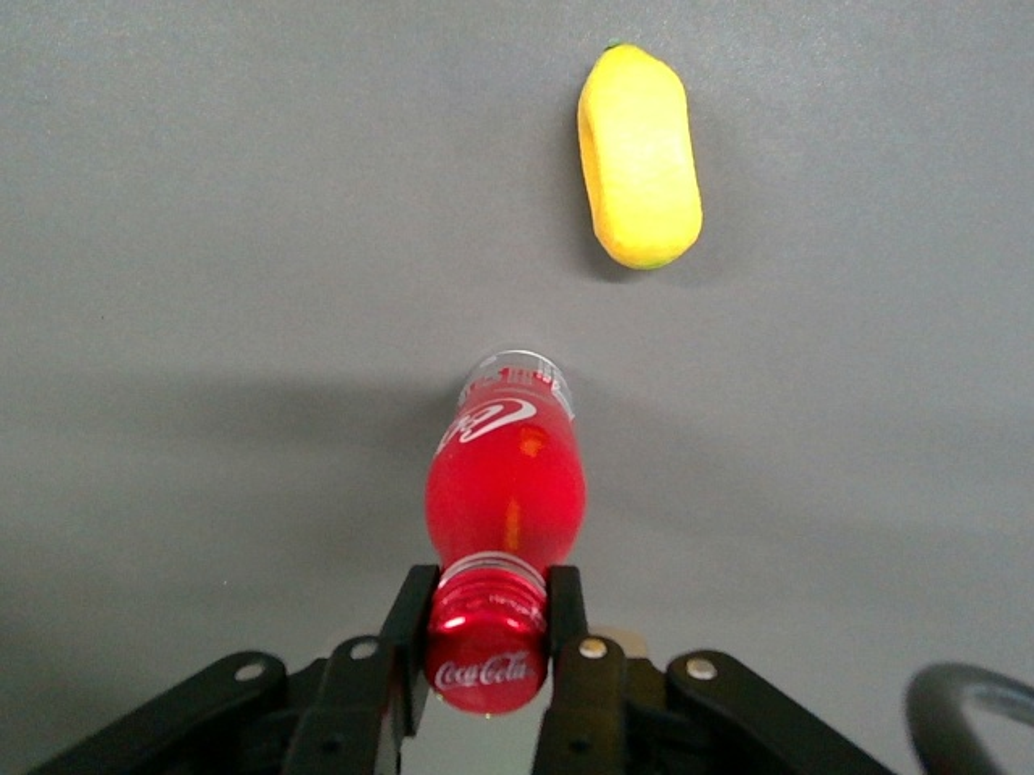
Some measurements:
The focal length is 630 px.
Moving at the same steady speed straight from the camera, which could the gripper reach first, the lemon or the red cap at x=487, y=666?
Options: the red cap | the lemon
Answer: the red cap
A curtain is lowered over the photo from its top edge. Which of the red cap at x=487, y=666 or the lemon gets covered first?
Options: the lemon | the red cap
Answer: the lemon
Suppose a radar at the camera lens pinged once. Would the echo off the red cap at x=487, y=666 arrive after the echo off the lemon?
Options: no | yes
Answer: no
